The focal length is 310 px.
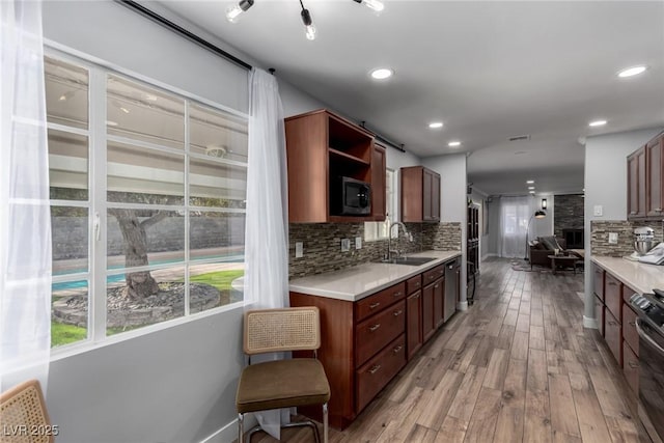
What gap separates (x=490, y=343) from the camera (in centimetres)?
328

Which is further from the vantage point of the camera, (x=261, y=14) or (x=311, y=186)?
(x=311, y=186)

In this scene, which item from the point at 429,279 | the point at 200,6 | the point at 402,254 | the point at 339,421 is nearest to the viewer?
the point at 200,6

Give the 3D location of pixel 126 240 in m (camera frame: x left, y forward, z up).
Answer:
(0.96, 1.44, -0.09)

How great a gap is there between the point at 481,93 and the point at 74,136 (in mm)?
2686

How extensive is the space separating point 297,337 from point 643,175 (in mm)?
3605

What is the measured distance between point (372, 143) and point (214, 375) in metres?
2.06

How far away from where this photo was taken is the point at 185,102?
1.70 m

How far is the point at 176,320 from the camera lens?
161cm

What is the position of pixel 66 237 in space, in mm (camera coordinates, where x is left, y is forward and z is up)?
(1078, 1253, -63)

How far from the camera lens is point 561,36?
172 centimetres

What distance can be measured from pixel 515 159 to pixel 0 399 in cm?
604

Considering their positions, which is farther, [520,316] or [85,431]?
[520,316]

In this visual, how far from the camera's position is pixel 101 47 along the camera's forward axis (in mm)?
1321

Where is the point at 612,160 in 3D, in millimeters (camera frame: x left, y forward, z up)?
(-3267, 3588, 713)

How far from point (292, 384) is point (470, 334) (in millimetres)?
2710

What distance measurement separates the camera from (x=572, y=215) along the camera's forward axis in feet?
33.7

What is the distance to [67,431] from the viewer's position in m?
1.20

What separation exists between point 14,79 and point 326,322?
181cm

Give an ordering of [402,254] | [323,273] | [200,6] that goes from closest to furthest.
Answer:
[200,6], [323,273], [402,254]

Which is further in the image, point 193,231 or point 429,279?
point 429,279

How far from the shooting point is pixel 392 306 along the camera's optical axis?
2398 millimetres

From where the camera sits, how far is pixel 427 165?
4.91 metres
